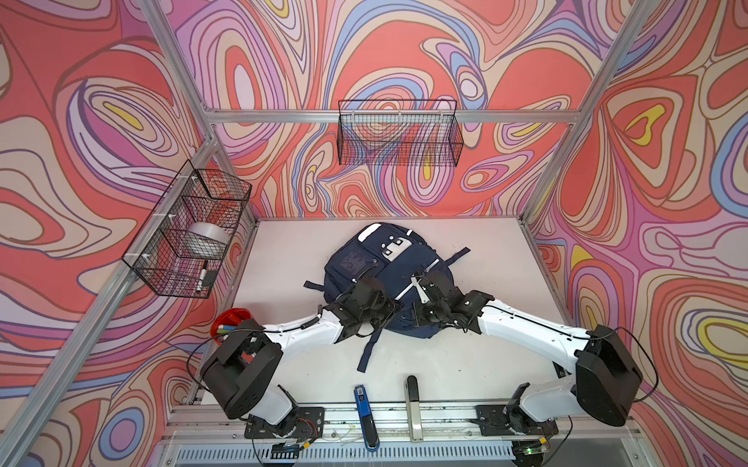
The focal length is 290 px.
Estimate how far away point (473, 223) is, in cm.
129.0
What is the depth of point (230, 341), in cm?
46.3
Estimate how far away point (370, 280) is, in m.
0.699
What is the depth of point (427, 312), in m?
0.727
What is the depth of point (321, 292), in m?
0.991
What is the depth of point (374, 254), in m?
1.001
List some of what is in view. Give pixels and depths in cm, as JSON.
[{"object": "blue stapler", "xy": [362, 403], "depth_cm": 74.0}, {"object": "black beige stapler", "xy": [411, 383], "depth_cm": 76.2}]
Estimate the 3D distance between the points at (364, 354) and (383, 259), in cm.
31.0
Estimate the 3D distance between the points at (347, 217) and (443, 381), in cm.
76.9
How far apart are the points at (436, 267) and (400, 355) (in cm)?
29.9
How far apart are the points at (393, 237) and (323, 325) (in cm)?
52.7
